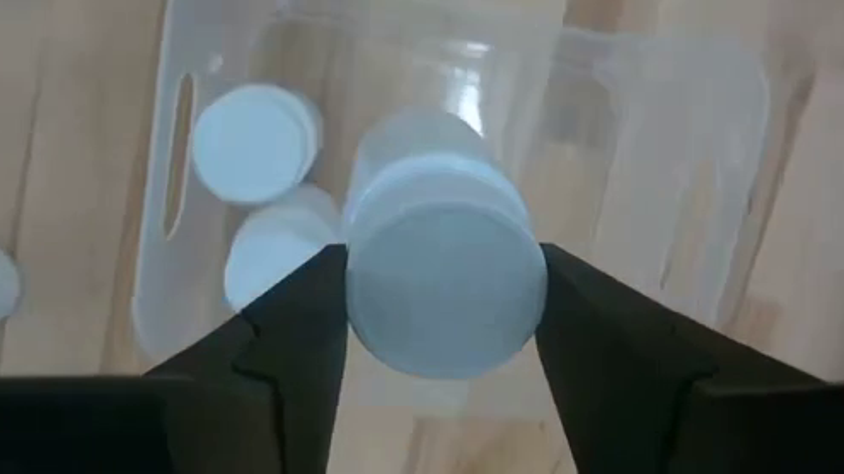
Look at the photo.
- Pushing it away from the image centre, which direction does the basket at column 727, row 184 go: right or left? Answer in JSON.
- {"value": "right"}
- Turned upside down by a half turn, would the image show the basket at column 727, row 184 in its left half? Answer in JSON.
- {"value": "yes"}
